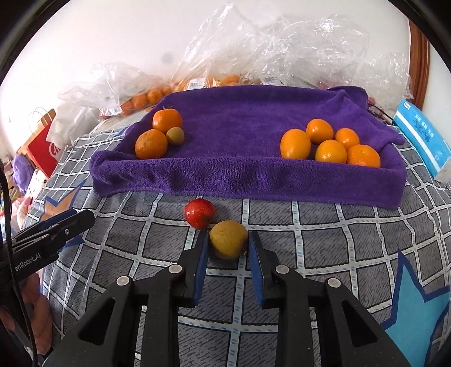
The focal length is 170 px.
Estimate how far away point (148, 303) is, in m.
0.052
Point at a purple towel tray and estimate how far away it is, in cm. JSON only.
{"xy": [226, 175], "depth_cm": 13.6}
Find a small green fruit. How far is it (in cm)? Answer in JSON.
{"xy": [175, 136], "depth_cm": 20.0}
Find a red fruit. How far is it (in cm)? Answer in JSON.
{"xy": [199, 212], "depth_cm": 12.5}
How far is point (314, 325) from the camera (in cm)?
7.6
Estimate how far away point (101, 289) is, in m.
0.098
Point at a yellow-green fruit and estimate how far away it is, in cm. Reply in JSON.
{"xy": [229, 239], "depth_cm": 10.8}
